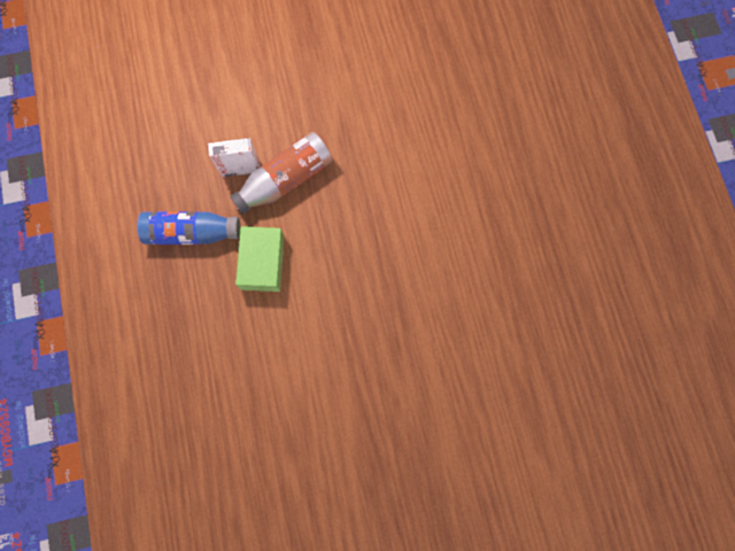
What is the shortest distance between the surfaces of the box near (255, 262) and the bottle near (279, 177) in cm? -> 2.2
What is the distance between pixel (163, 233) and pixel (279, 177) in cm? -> 17.3
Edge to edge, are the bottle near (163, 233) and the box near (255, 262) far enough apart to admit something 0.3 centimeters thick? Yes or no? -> yes
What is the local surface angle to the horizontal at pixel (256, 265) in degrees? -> 0
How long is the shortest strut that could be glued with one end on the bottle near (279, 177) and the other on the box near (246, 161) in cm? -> 0.6
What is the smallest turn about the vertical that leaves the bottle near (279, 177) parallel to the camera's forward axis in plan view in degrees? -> 51
